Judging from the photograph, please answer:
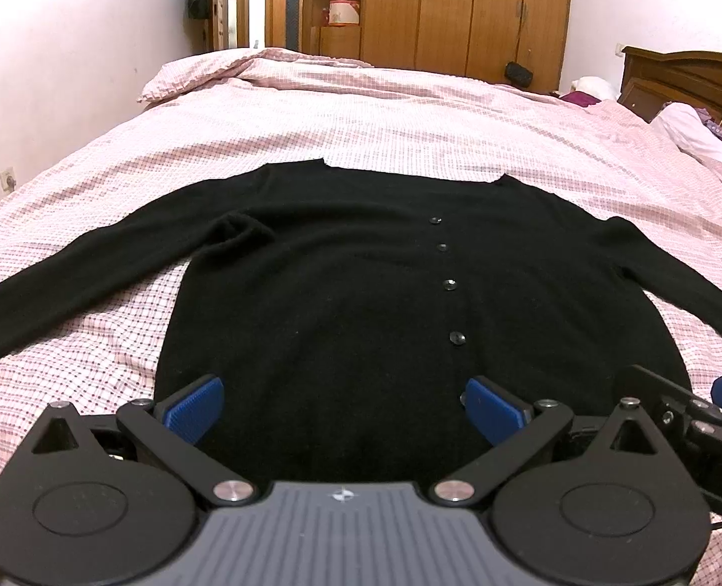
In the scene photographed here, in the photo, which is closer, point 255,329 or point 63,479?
point 63,479

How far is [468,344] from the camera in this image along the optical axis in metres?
0.255

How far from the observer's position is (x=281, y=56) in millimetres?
1035

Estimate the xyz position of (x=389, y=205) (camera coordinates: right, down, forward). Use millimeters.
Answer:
(32, -97, 408)

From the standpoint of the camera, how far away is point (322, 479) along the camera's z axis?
18.3 cm

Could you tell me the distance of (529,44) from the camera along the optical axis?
2193 mm

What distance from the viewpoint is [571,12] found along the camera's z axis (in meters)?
1.919

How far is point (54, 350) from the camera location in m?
0.211

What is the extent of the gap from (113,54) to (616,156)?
2.475 meters

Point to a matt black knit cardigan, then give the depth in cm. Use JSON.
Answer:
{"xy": [346, 288], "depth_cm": 28.8}

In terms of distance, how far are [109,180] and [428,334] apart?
472 mm

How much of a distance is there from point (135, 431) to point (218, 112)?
814 mm

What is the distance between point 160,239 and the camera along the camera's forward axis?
0.313 m

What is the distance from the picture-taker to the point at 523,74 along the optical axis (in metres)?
2.309

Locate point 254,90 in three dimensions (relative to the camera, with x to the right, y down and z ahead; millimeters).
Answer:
(-291, -567, 905)

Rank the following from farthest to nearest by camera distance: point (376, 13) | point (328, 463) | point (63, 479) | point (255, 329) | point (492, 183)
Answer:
point (376, 13), point (492, 183), point (255, 329), point (328, 463), point (63, 479)

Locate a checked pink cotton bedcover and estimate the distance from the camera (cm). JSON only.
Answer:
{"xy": [370, 123], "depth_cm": 63.5}

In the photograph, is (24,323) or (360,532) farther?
(24,323)

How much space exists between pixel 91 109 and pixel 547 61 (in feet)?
10.355
